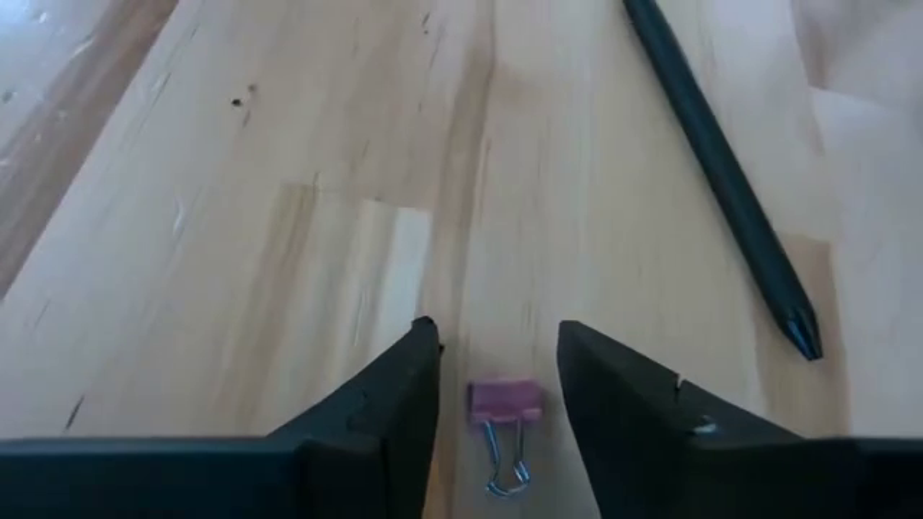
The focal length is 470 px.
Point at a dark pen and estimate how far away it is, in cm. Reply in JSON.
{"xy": [786, 300], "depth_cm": 12.9}
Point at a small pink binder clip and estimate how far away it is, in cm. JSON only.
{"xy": [505, 401], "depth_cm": 10.9}
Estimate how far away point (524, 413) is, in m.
0.109
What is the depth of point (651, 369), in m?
0.079
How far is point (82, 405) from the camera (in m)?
0.095
